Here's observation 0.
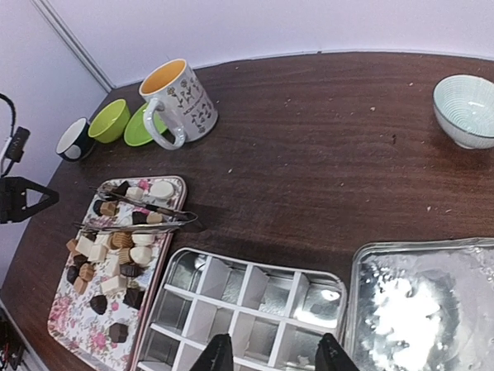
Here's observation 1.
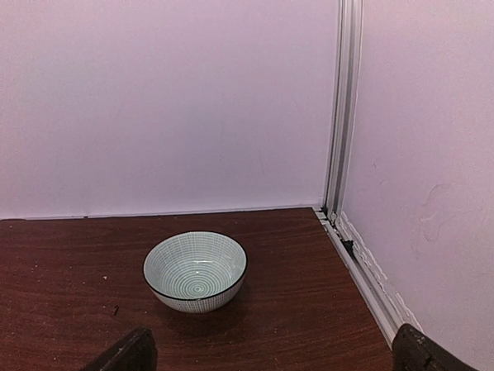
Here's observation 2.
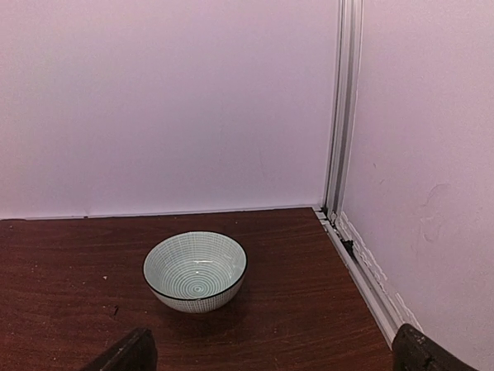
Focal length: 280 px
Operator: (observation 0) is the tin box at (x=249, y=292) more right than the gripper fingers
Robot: No
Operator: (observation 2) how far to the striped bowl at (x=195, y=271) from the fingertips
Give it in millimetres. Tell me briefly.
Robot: Estimated at 238 mm.
